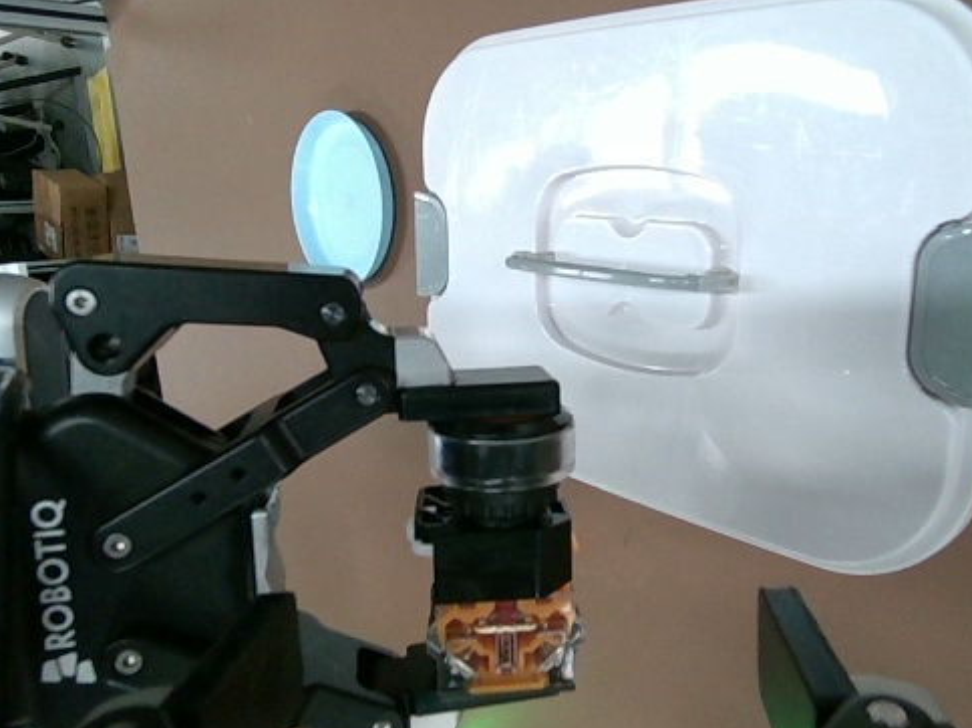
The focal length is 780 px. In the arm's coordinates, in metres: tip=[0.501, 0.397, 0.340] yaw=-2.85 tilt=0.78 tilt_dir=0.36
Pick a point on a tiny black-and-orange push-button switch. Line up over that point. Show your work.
Tiny black-and-orange push-button switch: pixel (502, 543)
Spot straight below the gripper: (889, 417)
Error right in the picture ~ -0.019 m
Error up in the picture ~ 0.005 m, ignoring height (the point only appears below the landing spot because of the viewpoint)
Picture right, in the arm's axes = (cos(yaw), sin(yaw)) = (cos(-2.85), sin(-2.85)) = (-0.958, -0.287)
Picture up, in the arm's axes = (-sin(yaw), cos(yaw)) = (0.287, -0.958)
Move = error right * picture right + error up * picture up = -0.019 * (-0.958, -0.287) + 0.005 * (0.287, -0.958) = (0.020, 0.001) m
Goal = tip + move = (0.501, 0.397) + (0.020, 0.001) = (0.521, 0.398) m
Distance to move = sqrt(0.020**2 + 0.001**2) = 0.02002 m
Lined up to begin with (within 0.02 m)? 0.02002 >= 0.02, so no
